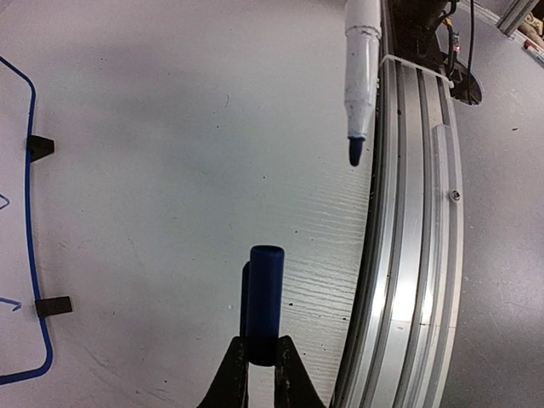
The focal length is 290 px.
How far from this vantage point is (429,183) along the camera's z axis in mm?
243

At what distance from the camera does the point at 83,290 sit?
0.646 feet

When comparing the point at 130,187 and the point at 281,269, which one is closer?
the point at 281,269

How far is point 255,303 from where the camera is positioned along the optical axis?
0.088m

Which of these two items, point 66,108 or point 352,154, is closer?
point 352,154

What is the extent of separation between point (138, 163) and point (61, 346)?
0.175 m

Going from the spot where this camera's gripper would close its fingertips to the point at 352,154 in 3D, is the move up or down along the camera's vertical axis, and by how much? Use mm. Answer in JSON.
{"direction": "up", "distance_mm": 63}

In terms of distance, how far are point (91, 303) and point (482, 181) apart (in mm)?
391

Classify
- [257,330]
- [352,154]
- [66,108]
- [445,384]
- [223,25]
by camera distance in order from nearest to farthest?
[352,154] < [257,330] < [445,384] < [66,108] < [223,25]

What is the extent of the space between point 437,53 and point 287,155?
0.264 m

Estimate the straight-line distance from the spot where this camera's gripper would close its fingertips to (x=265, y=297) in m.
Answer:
0.022

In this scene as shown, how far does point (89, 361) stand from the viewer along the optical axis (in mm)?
178

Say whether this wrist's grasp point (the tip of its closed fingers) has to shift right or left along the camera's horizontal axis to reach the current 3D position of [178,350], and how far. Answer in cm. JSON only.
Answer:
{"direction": "left", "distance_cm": 6.5}

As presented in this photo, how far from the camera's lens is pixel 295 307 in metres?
0.209

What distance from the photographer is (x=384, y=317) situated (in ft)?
0.653

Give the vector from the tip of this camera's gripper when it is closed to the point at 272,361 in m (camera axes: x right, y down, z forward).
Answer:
(0.002, 0.003, -0.007)

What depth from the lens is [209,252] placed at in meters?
0.218

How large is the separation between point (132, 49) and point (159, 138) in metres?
0.143

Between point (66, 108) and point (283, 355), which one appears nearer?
point (283, 355)

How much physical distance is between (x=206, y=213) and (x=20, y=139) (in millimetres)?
202

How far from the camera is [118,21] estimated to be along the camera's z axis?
0.308 m

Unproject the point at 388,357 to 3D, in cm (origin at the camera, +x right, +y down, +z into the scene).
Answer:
(9.6, 12.3, 18.7)

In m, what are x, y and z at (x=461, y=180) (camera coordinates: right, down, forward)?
(0.197, -0.018, 0.245)

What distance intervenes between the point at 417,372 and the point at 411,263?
93 millimetres

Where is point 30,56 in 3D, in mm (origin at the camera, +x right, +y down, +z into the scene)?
(-334, -203, 283)

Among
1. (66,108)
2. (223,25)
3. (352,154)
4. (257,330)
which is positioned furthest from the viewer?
(223,25)

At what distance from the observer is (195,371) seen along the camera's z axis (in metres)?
0.186
